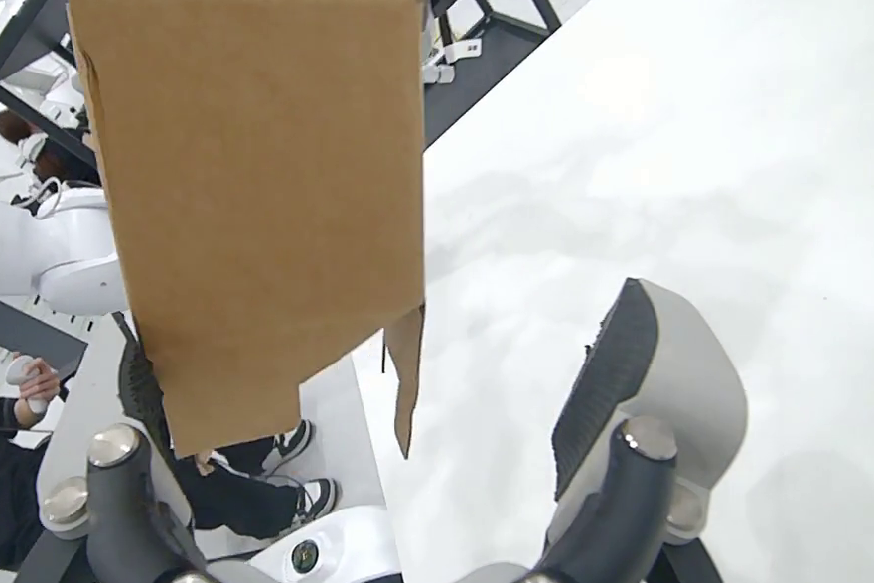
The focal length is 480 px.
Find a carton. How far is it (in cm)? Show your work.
Location: (253, 137)
Edges: (86, 98), (423, 96)
Apparent size = √((423 − 86)² + (98 − 96)²) = 337 px
Physical size ≈ 7.3 cm
Distance = focal length × physical size ÷ apparent size = 480 × 7.3 ÷ 337 = 10.4 cm
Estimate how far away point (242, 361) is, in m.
0.13
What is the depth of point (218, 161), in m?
0.11
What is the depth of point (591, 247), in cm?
37.0
